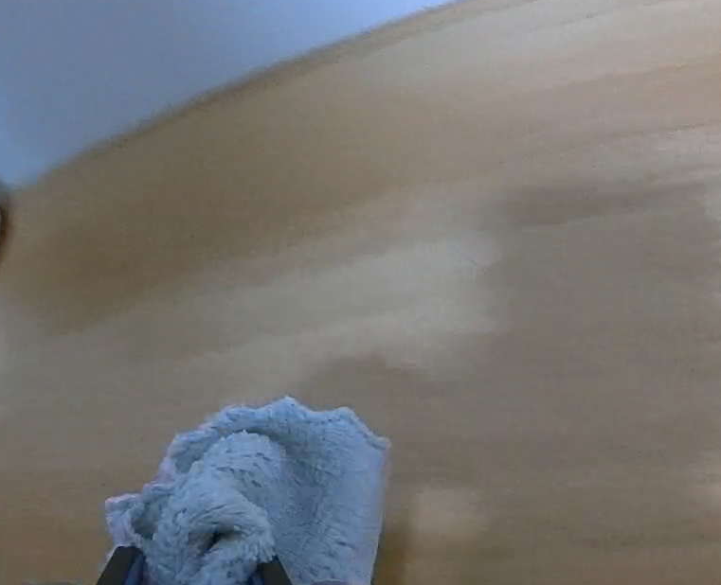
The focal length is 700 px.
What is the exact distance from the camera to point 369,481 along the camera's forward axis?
14.8 centimetres

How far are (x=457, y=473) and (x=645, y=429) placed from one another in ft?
0.199

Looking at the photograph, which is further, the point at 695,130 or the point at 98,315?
the point at 98,315

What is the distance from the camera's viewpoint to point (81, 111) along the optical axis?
389 millimetres

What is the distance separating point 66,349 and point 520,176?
23.3cm

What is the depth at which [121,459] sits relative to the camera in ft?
0.942

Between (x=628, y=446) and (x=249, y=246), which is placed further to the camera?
(x=249, y=246)

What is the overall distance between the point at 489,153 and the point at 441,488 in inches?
4.79

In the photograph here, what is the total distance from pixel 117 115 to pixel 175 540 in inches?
13.01

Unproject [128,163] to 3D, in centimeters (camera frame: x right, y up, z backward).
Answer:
(-12.4, 7.3, -37.6)

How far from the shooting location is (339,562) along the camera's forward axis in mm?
137

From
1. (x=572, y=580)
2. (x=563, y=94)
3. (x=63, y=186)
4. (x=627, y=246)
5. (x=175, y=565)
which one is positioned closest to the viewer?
(x=175, y=565)

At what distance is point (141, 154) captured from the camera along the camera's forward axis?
371mm

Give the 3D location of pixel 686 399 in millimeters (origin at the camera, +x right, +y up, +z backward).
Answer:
(97, -27, -191)

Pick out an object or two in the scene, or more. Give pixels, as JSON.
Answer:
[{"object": "grey-pink cloth", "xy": [252, 494]}]

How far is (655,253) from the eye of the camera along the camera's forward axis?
0.703 ft

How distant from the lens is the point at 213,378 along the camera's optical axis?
0.921ft

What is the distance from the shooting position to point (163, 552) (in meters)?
0.116
